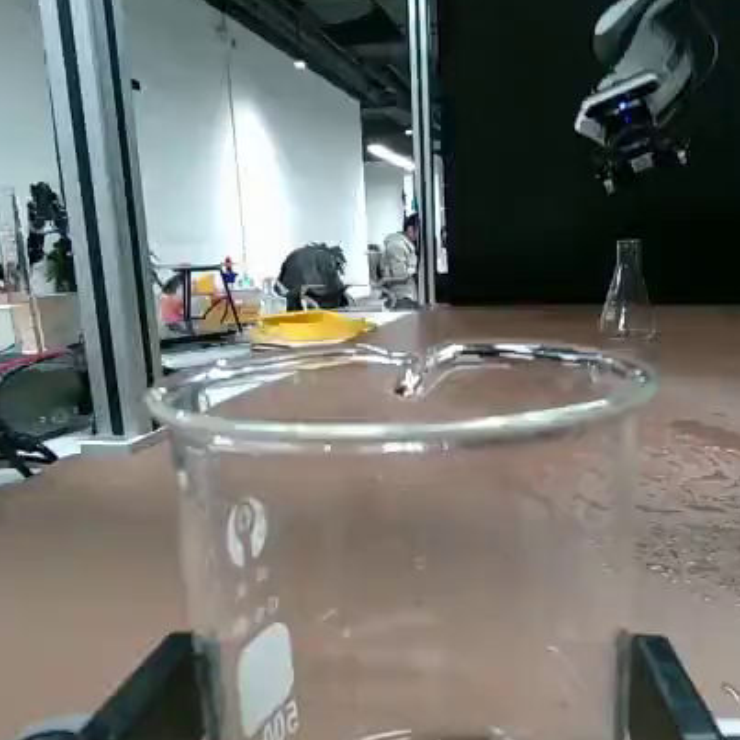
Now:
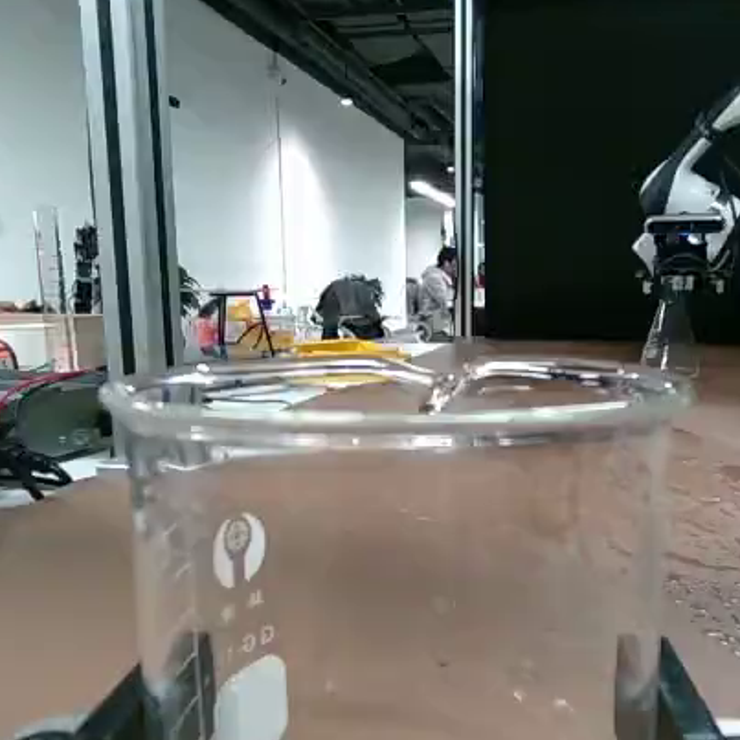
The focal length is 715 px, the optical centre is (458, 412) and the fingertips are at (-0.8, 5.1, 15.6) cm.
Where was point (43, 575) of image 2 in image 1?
[45, 545]
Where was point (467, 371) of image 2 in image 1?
[436, 351]
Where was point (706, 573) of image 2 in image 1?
[651, 517]
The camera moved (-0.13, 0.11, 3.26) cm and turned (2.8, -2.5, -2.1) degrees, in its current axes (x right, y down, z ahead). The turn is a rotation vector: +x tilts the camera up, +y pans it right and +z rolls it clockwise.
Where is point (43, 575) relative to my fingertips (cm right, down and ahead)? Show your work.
Same point in image 1: (45, 545)
Lens distortion: small
Without the rotation = (45, 545) rotated by (-2.8, 2.5, 2.1) degrees = (77, 563)
Shift in x = 77 - 43 = 34 px
Pixels from centre = 77 - 458 = -381 px
Depth = (focal length · move right - pixels from centre · move ahead) / shift = (715 · (-0.13) - (-381) · 3.26) / 34 = (-92.95 - (-1242.06)) / 34 = 1149.11 / 34 = 33.8 cm
Right of the camera ≈ -19.9 cm
Down from the camera ≈ 7.8 cm
Offset = (right, down, depth) - fingertips = (-19.9, 7.8, 33.8) - (-0.8, 5.1, 15.6) = (-19.1, 2.7, 18.2) cm
If I closed now, would that point be between the fingertips? no
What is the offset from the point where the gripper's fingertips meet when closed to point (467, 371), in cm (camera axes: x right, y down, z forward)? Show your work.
Same point in image 1: (436, 351)
Lens distortion: small, but the parallax is too slight for a reliable depth
Depth ≈ 20.5 cm
Right of the camera = (x - centre x) · depth / focal length = (467 - 458) · 20.5 / 715 = 0.3 cm
Down from the camera = (y - centre y) · depth / focal length = (371 - 412) · 20.5 / 715 = -1.2 cm
Offset = (right, down, depth) - fingertips = (0.3, -1.2, 20.5) - (-0.8, 5.1, 15.6) = (1.1, -6.3, 4.9) cm
If I closed now, would that point be between the fingertips? no
